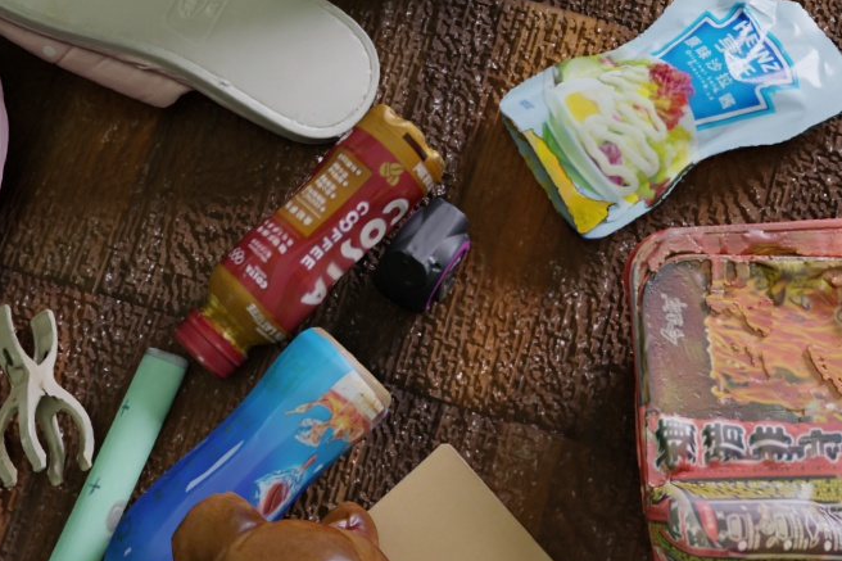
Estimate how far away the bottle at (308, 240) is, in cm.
66.2
